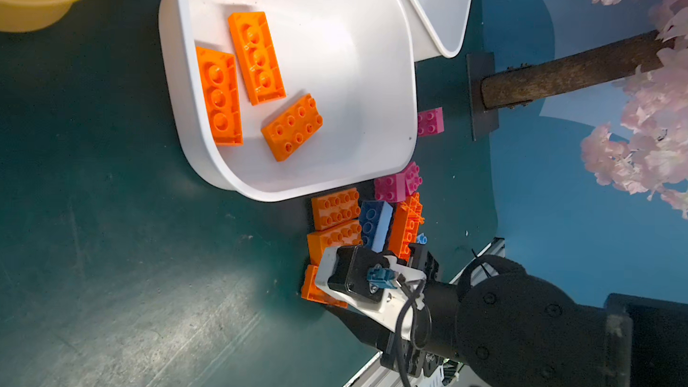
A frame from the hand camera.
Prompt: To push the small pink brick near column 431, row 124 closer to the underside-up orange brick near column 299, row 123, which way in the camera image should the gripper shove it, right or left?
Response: left

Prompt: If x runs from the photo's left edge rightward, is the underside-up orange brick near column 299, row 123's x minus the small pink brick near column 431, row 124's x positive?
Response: no

